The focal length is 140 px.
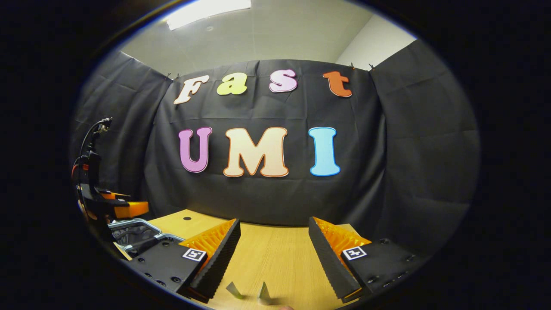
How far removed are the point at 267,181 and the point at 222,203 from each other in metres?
0.326

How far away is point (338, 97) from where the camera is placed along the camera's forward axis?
2.535ft

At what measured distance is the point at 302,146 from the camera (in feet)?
2.464

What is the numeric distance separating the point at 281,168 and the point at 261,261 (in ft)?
1.756

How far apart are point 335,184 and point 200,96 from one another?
45.58 inches

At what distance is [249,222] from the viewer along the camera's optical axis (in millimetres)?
746

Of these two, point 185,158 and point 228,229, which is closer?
point 228,229

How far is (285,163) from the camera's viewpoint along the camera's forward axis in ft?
2.439

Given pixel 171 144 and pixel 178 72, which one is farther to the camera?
pixel 178 72

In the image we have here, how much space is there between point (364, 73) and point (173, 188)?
1.860 meters

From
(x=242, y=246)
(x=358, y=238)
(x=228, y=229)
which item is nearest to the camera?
(x=358, y=238)

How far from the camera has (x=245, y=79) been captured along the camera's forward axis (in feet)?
2.732

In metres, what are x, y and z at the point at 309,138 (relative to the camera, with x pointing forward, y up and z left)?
(0.754, 0.131, -0.188)

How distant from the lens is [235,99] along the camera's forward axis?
812 mm

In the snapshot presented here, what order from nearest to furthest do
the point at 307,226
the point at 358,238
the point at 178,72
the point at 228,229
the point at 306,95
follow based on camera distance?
the point at 358,238, the point at 228,229, the point at 307,226, the point at 306,95, the point at 178,72

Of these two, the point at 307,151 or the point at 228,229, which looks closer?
the point at 228,229

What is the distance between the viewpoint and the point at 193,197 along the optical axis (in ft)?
2.515

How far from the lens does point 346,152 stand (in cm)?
72.5

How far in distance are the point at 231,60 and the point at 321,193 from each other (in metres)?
2.608

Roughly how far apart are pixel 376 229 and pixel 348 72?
1.387 meters

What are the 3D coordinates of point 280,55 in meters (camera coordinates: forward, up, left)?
(1.709, 2.006, -0.060)

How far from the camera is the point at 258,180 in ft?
2.445

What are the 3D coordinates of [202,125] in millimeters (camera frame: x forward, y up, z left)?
(792, 251, 493)
